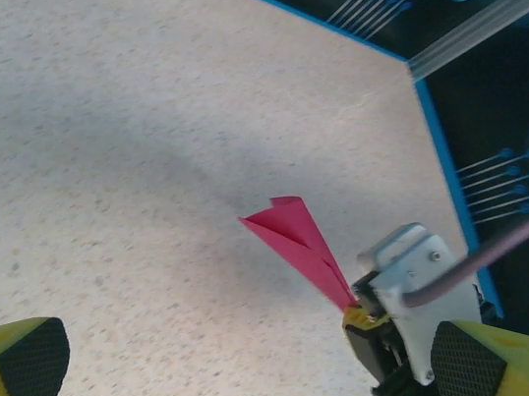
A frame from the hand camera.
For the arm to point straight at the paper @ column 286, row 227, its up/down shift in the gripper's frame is 0.107 m down.
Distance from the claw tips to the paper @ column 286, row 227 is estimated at 0.254 m.
